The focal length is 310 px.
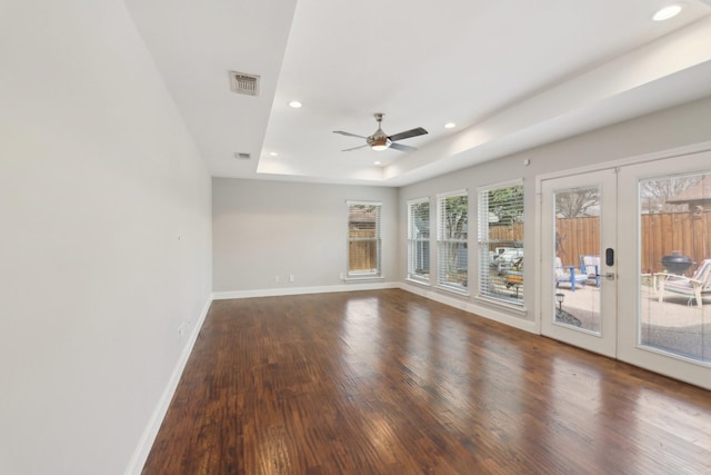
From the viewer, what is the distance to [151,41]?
197 cm

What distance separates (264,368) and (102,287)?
2116mm

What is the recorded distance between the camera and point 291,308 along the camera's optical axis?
18.9 ft

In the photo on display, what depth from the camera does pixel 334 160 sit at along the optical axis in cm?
629

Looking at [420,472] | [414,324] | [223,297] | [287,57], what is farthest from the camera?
[223,297]

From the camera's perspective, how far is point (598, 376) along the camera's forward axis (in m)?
2.97

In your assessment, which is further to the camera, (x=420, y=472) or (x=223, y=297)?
(x=223, y=297)

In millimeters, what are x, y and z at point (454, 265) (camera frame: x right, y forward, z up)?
(1900, 5941, -531)

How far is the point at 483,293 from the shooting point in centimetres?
522

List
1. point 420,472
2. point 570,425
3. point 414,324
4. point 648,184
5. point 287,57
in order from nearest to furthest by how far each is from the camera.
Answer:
point 420,472
point 570,425
point 287,57
point 648,184
point 414,324

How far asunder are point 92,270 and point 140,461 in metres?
1.28

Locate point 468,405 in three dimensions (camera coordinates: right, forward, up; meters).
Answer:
(0.90, 2.47, -1.33)

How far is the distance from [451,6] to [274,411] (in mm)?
3164

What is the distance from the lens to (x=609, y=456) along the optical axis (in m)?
1.91

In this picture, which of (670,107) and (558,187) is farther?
(558,187)

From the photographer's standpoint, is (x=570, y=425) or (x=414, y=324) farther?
(x=414, y=324)

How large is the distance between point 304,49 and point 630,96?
2.80 meters

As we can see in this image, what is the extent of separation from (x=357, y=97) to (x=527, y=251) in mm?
3134

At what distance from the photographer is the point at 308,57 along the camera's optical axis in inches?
104

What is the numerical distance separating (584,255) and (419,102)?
2655mm

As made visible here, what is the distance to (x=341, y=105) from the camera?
3572 millimetres

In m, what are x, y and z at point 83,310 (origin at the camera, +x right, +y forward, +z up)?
(-1.09, 1.24, -0.29)

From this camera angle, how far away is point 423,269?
7078 mm
